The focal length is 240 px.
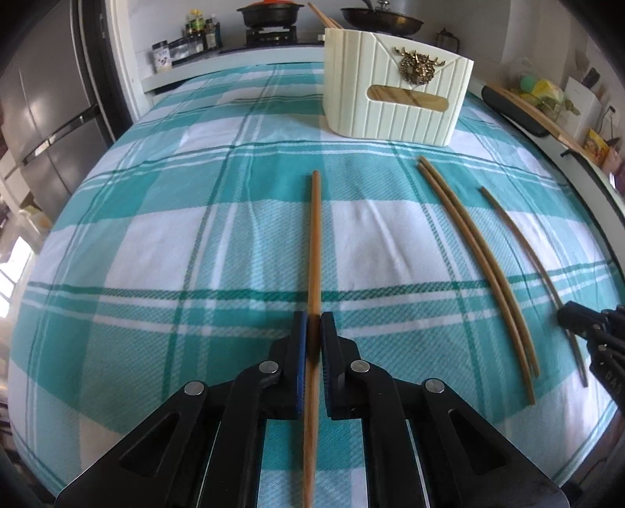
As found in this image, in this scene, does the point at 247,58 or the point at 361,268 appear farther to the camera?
the point at 247,58

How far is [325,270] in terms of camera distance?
14.5 centimetres

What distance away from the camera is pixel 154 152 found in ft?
0.79

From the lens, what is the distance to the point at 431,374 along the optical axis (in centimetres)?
10.7

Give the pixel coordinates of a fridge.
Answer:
(38, 109)

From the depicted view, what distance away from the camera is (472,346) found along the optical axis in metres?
0.11

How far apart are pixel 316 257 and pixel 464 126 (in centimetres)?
37.0

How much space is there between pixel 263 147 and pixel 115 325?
211 mm

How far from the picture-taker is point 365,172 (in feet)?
0.66

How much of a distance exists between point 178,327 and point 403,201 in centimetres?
18.5

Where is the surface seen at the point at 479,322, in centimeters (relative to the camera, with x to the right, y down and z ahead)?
(10.8, 4.1, 12.2)

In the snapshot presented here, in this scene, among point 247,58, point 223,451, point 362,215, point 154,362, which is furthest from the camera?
point 247,58

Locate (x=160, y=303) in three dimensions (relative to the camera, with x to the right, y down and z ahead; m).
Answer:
(-0.094, 0.028, 0.129)

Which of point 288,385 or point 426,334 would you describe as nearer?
point 288,385

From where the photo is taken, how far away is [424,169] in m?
0.21

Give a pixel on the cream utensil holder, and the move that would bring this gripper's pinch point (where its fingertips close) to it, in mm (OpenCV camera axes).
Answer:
[390,113], offset (86, -189, 83)

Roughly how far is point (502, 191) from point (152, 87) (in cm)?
89.5

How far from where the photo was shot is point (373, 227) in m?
0.17

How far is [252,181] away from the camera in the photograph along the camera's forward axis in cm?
19.5

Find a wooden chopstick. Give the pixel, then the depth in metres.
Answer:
(316, 242), 0.153 metres
